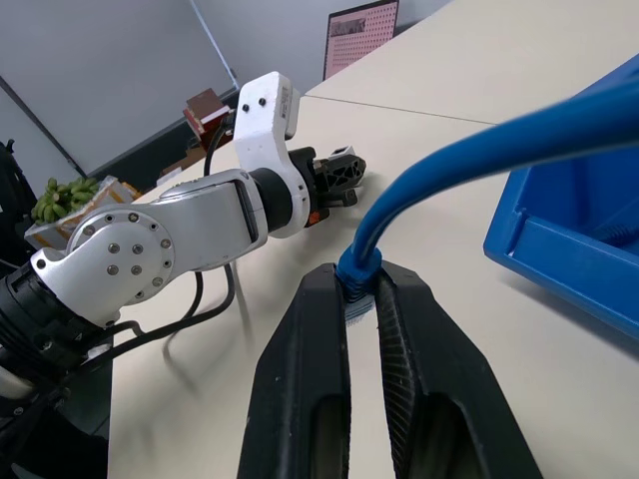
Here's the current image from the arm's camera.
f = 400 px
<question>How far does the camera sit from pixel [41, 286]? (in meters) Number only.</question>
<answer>0.21</answer>
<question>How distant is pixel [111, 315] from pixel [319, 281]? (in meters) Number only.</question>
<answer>0.19</answer>
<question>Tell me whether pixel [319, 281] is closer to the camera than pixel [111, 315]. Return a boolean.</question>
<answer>true</answer>
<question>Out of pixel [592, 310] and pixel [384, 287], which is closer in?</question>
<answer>pixel [384, 287]</answer>
